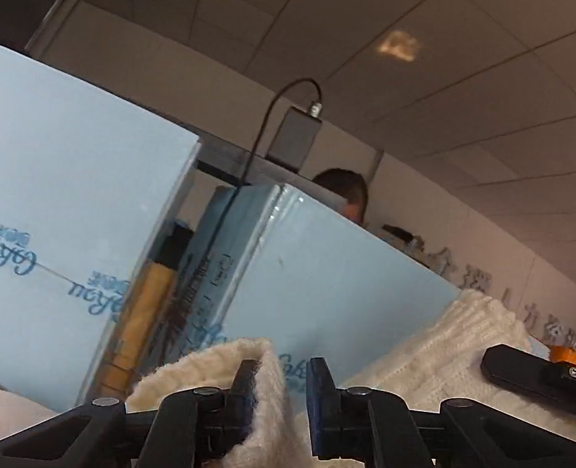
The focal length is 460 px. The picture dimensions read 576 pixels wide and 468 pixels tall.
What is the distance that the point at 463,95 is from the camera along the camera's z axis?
2.922 meters

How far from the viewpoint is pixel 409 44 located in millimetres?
2690

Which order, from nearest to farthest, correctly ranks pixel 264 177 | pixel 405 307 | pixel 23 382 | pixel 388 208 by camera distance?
pixel 23 382 < pixel 264 177 < pixel 405 307 < pixel 388 208

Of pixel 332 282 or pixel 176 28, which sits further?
pixel 176 28

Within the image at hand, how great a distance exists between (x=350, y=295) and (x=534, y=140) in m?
3.156

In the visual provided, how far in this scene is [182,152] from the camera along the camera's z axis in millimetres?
340

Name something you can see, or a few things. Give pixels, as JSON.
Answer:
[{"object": "cream knitted sweater", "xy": [268, 426]}]

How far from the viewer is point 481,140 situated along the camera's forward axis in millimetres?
3378

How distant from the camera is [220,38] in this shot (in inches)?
145.55

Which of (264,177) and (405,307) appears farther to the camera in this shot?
(405,307)

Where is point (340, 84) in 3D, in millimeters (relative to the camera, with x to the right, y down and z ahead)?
(427, -1225, 3606)

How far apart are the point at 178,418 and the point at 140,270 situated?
0.853 ft

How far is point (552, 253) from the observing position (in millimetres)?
4651

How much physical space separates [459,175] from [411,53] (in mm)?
1713

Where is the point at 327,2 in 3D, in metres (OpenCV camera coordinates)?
(0.246, -1.469, 2.653)

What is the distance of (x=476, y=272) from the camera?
4.689 metres

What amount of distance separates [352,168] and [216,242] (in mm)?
4206

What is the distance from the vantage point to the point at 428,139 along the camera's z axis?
3.808 meters
